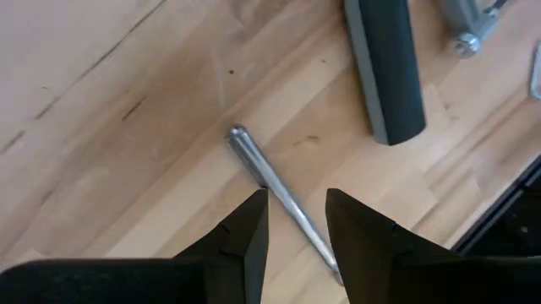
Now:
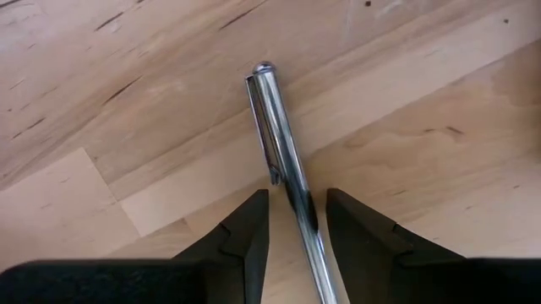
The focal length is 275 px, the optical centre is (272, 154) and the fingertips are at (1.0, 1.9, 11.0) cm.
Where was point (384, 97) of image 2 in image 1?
[263, 130]
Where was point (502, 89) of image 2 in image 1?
[334, 102]
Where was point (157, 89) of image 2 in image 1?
[84, 179]
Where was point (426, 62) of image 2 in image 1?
[284, 100]
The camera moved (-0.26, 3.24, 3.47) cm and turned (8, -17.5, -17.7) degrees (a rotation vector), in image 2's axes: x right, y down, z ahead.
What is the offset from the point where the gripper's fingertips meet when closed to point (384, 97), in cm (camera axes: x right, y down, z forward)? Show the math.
Match in image 1: (263, 130)
Lens distortion: small
Corrected for the turn = (263, 130) rotated by (-8, 17.5, 17.7) degrees = (350, 180)
Disparity in y = 180 - 97 = 83 px
Pixels from centre = 180 - 154 = 26 px
Depth = (focal length · move down - pixels from centre · move ahead) / disparity = (275 · 3.24 - 26 · 3.47) / 83 = (891 - 90.22) / 83 = 800.78 / 83 = 9.6 cm
Right of the camera = (x - centre x) · depth / focal length = (384 - 272) · 9.6 / 275 = 3.9 cm
Down from the camera = (y - centre y) · depth / focal length = (97 - 154) · 9.6 / 275 = -2.0 cm
Offset = (right, down, depth) - fingertips = (3.9, -2.0, 9.6) - (1.0, 1.9, 11.0) = (2.9, -3.9, -1.4) cm
Between the fingers? no
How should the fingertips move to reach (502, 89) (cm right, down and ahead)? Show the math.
Match in image 1: (334, 102)
Lens distortion: small
Corrected for the turn = (334, 102) rotated by (-8, 17.5, 17.7) degrees = (438, 174)
Disparity in y = 174 - 89 = 85 px
Pixels from centre = 174 - 154 = 20 px
Depth = (focal length · move down - pixels from centre · move ahead) / disparity = (275 · 3.24 - 20 · 3.47) / 85 = (891 - 69.4) / 85 = 821.6 / 85 = 9.7 cm
Right of the camera = (x - centre x) · depth / focal length = (502 - 272) · 9.7 / 275 = 8.1 cm
Down from the camera = (y - centre y) · depth / focal length = (89 - 154) · 9.7 / 275 = -2.3 cm
Offset = (right, down, depth) - fingertips = (8.1, -2.3, 9.7) - (1.0, 1.9, 11.0) = (7.1, -4.2, -1.3) cm
Between the fingers? no
